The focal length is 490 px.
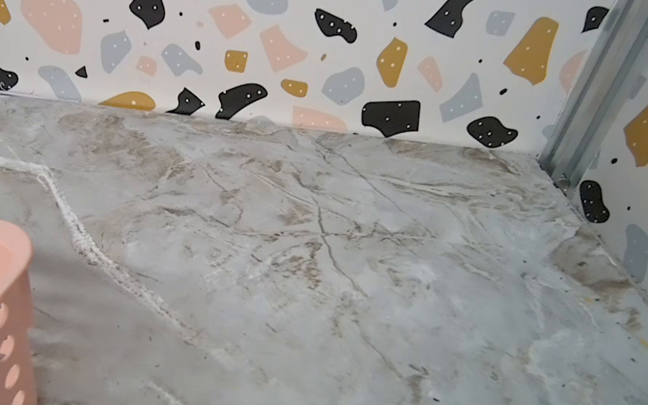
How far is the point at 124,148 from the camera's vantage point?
37.3 centimetres

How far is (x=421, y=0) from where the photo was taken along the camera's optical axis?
0.452 meters

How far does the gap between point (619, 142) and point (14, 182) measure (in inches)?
19.39

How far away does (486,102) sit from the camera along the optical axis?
504 mm

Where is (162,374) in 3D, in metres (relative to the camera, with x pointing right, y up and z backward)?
(-0.077, -0.077, -0.219)

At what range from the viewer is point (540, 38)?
48.0 cm

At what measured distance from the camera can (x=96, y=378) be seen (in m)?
0.209

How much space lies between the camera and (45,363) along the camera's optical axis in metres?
0.208

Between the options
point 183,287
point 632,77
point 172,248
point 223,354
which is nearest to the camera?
point 223,354

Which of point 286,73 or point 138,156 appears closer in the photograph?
point 138,156

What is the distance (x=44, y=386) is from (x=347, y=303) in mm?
165

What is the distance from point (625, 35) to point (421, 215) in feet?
0.785

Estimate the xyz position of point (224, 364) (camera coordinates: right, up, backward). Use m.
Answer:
(-0.050, -0.075, -0.233)

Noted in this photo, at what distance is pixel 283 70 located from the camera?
46.8 centimetres

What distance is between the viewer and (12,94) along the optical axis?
17.43 inches

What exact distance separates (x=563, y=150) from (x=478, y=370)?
1.021ft

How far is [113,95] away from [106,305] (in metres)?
0.282

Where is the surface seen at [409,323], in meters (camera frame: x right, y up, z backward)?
(0.044, -0.064, -0.284)

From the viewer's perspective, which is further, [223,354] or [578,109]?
[578,109]

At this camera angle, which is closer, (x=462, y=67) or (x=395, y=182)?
(x=395, y=182)

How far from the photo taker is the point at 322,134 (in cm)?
45.0

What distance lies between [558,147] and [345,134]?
0.205 metres

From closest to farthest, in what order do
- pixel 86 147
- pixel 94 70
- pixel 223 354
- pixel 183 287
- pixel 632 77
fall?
1. pixel 223 354
2. pixel 183 287
3. pixel 86 147
4. pixel 94 70
5. pixel 632 77
